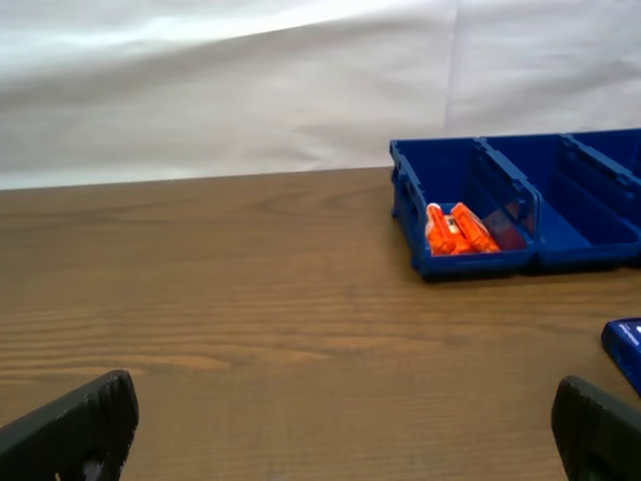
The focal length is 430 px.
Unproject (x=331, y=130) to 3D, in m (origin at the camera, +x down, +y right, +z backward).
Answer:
(-0.149, 0.016, -0.585)

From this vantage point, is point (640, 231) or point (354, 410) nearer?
point (354, 410)

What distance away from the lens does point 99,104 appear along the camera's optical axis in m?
0.554

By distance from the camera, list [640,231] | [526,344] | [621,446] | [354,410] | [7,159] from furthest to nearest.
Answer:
1. [7,159]
2. [640,231]
3. [526,344]
4. [354,410]
5. [621,446]

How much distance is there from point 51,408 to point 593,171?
475 mm

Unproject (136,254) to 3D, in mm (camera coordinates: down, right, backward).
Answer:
(14, -189, -453)

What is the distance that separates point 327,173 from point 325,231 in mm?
156

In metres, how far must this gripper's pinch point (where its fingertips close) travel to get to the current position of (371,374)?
0.221

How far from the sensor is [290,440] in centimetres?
26.7

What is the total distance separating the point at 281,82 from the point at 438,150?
0.218 m

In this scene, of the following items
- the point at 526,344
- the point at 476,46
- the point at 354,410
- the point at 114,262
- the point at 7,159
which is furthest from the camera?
the point at 7,159

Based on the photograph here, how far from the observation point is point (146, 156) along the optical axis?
0.592 m

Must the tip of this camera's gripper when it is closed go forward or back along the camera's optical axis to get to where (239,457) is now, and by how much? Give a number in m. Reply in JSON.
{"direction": "forward", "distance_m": 0.162}

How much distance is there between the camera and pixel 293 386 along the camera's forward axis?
0.988 feet

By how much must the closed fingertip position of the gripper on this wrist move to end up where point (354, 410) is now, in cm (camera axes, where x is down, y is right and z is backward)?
(7.6, 1.9, -18.6)

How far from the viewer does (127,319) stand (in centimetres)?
36.8

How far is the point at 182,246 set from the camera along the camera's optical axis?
0.462 meters

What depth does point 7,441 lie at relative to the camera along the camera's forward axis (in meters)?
0.069

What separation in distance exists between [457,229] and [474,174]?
8.4 cm

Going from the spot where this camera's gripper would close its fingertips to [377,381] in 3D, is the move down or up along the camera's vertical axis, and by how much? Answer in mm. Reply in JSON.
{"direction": "down", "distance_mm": 62}

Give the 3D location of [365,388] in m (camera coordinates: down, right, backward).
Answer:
(0.102, 0.031, -0.297)

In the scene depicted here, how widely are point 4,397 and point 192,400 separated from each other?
0.133 m

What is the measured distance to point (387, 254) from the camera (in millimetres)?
433

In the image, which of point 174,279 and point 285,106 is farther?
point 285,106

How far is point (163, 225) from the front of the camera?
0.503 m

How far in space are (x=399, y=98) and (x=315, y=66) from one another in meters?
0.117

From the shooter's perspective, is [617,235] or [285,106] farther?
[285,106]
